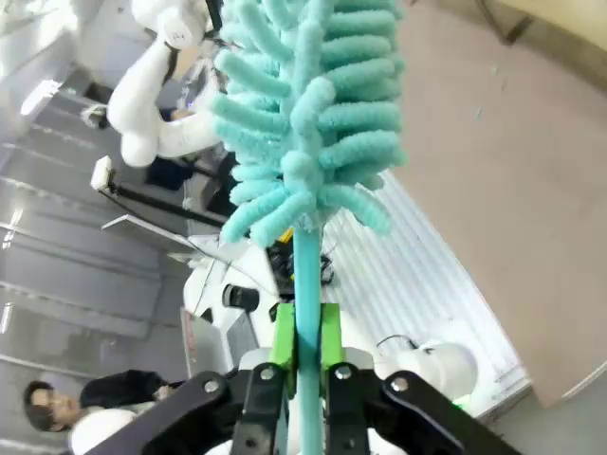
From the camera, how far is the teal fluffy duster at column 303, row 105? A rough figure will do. About 0.10 m
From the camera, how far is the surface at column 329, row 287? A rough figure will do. About 1.02 m
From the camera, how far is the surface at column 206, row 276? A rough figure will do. About 1.40 m
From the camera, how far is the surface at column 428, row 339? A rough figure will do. About 0.73 m
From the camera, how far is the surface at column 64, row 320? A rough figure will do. About 2.69 m
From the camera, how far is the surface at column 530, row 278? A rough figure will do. About 0.48 m
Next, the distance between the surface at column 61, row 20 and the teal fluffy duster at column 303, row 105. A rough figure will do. About 4.56 m
